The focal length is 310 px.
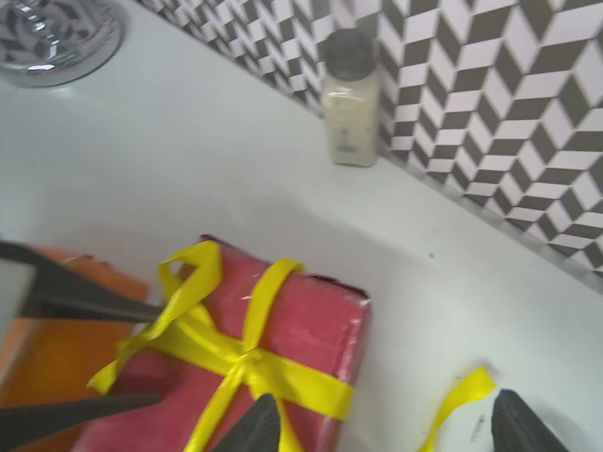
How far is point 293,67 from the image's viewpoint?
1.269 feet

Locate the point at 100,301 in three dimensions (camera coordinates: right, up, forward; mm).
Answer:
(-103, -37, 187)

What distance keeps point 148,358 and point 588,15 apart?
0.341 meters

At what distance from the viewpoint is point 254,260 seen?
24.3 centimetres

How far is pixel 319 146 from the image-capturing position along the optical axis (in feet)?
1.247

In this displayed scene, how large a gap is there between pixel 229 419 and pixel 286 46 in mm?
372

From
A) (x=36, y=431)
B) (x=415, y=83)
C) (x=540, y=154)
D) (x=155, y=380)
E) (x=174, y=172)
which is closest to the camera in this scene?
(x=36, y=431)

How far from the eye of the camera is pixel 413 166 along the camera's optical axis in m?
0.358

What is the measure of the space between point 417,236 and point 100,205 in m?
0.337

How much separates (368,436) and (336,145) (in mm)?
258

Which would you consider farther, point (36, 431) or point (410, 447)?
point (410, 447)

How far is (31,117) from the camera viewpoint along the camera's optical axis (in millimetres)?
446

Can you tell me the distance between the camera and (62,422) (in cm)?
16.9

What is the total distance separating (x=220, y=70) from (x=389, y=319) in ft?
1.238

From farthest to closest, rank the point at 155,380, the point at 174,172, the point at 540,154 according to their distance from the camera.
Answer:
the point at 174,172 → the point at 540,154 → the point at 155,380

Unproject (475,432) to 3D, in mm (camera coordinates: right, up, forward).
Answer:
(143, -159, 232)

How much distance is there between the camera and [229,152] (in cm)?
38.9

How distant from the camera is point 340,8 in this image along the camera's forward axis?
0.285 metres

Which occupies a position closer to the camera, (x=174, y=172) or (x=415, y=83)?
(x=415, y=83)

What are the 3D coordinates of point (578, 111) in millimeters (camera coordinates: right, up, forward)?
(206, 81, 199)

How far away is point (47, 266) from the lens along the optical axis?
0.177 metres

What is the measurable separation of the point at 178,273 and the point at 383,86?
0.247 meters
